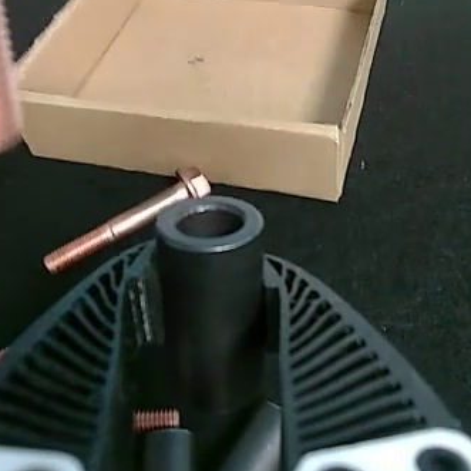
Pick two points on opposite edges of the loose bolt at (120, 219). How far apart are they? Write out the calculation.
Real span ≈ 7.7 cm
Endpoints: (44, 260), (204, 176)
Span in the image = sqrt((204 - 44)^2 + (260 - 176)^2) = 181 px
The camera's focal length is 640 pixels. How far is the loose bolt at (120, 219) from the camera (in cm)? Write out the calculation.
Distance = focal length * real span / span in the image = 640 * 7.7 / 181 = 27.2 cm
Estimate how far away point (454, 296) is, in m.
0.25
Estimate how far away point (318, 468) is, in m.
0.08
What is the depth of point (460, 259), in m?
0.26
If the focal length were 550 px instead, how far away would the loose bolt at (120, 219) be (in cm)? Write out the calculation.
Distance = focal length * real span / span in the image = 550 * 7.7 / 181 = 23.4 cm
